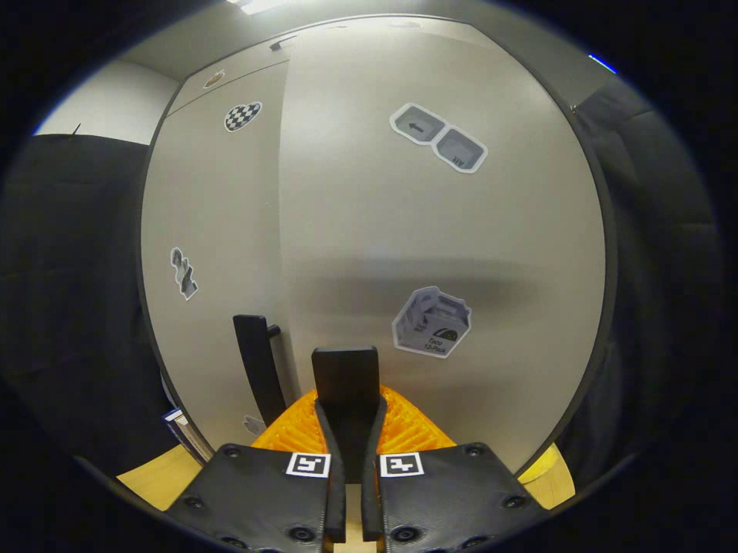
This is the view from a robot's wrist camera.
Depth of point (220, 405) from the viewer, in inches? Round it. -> 7 in
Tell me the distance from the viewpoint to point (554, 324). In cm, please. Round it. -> 12 cm
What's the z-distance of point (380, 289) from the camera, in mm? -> 131 mm
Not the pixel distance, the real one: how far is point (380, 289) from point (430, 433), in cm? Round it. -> 9 cm
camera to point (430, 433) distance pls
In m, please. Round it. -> 0.08 m
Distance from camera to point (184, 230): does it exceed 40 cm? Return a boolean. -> False
